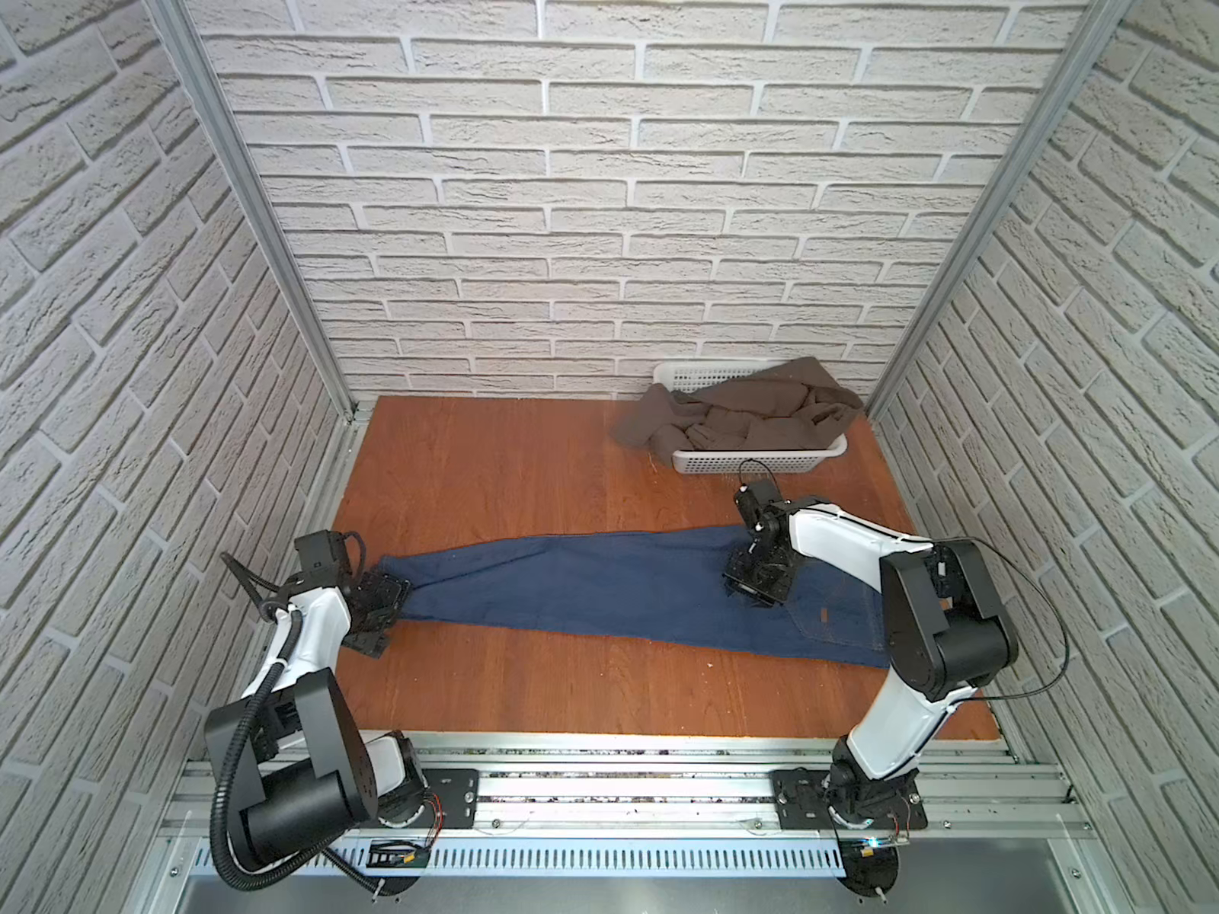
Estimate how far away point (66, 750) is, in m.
0.588
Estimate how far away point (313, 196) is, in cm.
91.8
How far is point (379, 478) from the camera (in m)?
1.111
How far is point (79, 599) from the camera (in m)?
0.598
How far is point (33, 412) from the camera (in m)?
0.545
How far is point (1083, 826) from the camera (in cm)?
75.6
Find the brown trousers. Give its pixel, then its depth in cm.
(796, 401), 115.1 cm
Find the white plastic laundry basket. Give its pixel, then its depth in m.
(682, 377), 1.203 m
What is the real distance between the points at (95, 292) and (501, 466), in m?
0.667
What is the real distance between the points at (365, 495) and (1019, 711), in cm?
118.4
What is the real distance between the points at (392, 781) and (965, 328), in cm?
114.7
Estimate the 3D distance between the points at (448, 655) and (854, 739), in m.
0.589
